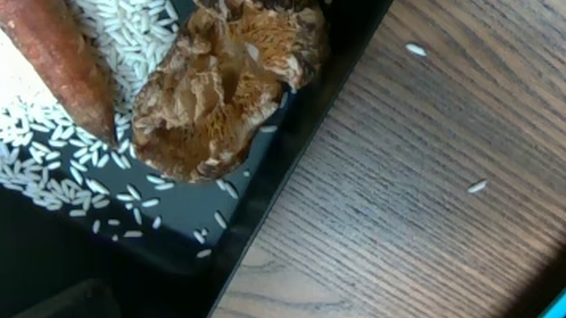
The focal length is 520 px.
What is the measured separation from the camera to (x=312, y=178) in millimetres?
178

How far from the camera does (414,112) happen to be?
15.8 centimetres

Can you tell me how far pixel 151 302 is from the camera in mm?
197

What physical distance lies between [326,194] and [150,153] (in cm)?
5.9

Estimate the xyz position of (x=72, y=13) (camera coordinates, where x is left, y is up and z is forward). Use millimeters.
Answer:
(63, 45, 166)

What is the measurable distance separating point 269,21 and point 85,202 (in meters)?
0.108

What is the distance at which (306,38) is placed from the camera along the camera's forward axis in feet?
0.447

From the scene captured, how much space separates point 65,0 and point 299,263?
11.6 cm

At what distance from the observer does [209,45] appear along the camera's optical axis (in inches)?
5.63

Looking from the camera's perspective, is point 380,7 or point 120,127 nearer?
point 380,7

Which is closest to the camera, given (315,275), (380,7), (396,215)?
(380,7)

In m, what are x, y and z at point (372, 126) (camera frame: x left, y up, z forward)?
(-0.029, 0.010, 0.164)

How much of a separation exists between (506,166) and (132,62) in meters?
0.123

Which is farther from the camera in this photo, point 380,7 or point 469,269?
point 469,269

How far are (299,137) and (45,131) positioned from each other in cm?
9.0

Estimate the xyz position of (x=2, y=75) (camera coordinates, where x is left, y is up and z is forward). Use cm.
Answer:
(9.2, 2.8, 18.6)

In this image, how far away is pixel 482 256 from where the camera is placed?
175mm

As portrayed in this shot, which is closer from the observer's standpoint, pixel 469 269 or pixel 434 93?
pixel 434 93

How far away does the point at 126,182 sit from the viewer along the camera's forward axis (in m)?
0.193

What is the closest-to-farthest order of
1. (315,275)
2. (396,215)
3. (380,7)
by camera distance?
(380,7) < (396,215) < (315,275)

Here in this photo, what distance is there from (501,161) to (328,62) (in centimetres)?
6.5

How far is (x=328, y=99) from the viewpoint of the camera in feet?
0.523

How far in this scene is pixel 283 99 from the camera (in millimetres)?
163
